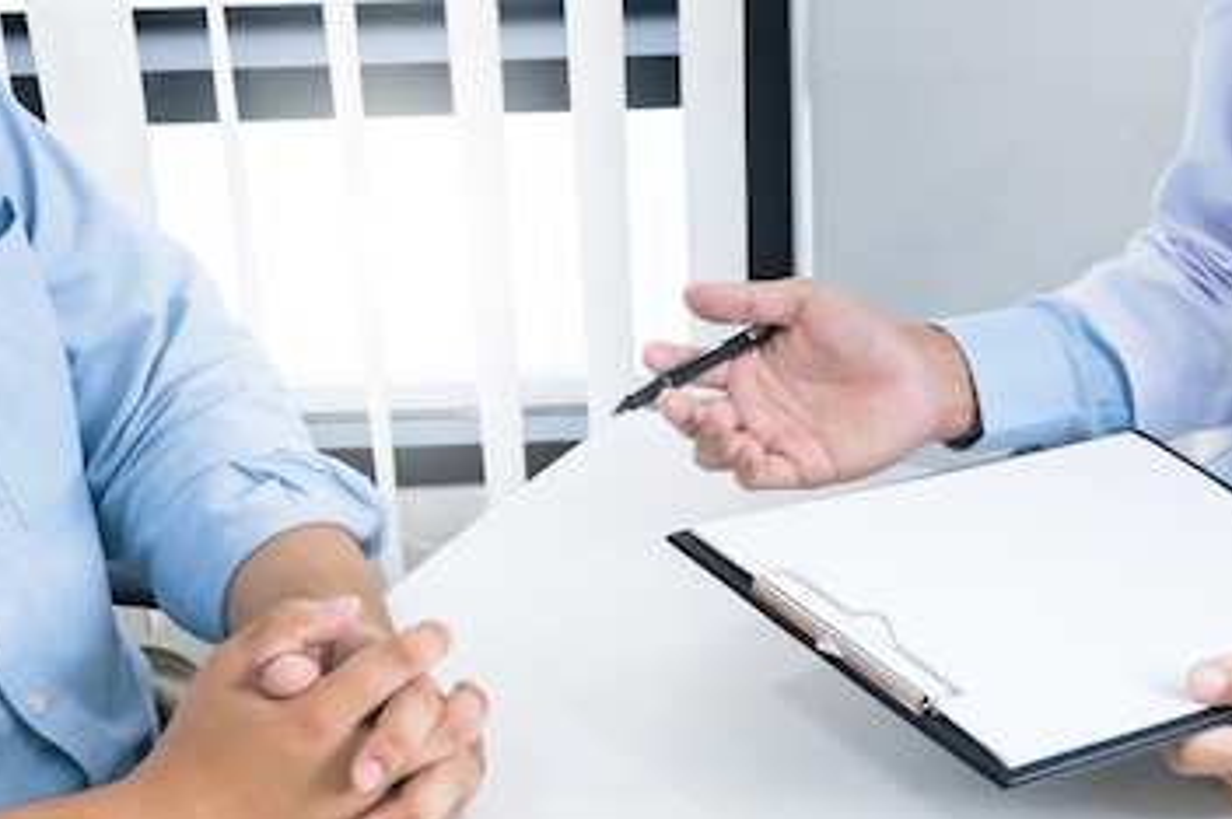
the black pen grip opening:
0.01 metres
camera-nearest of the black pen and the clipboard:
the clipboard
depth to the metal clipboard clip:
1.18 metres
